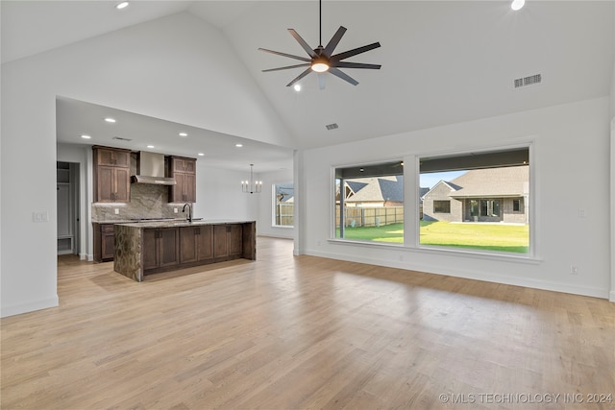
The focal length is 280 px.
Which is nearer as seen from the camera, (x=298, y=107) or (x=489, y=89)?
(x=489, y=89)

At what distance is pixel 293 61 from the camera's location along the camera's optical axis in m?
5.05

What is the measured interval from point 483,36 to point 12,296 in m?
6.67

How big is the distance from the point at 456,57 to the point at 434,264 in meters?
3.53

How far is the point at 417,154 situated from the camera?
18.5ft

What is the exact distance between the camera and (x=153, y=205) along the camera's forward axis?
7.99 m

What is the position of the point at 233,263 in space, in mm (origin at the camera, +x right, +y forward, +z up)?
(-1655, 6254, -1303)

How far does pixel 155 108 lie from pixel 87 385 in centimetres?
386

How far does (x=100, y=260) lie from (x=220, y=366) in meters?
5.87

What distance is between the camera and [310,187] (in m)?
7.42

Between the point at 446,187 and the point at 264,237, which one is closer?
the point at 446,187

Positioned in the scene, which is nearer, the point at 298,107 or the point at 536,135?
the point at 536,135

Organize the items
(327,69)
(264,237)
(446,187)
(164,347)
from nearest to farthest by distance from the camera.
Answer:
(164,347) < (327,69) < (446,187) < (264,237)

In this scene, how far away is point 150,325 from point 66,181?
7.59 metres

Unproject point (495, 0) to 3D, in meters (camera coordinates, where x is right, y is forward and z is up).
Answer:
(2.22, 3.32, 2.42)

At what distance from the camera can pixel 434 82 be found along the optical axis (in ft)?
14.9

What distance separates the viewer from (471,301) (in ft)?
12.5

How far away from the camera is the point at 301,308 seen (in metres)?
3.51

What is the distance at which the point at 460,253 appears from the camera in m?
5.05

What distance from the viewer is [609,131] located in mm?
3850

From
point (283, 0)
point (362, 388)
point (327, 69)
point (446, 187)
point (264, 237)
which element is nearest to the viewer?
point (362, 388)

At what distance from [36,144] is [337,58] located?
3783 mm

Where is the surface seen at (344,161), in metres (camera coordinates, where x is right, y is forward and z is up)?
(0.89, 6.78, 1.04)
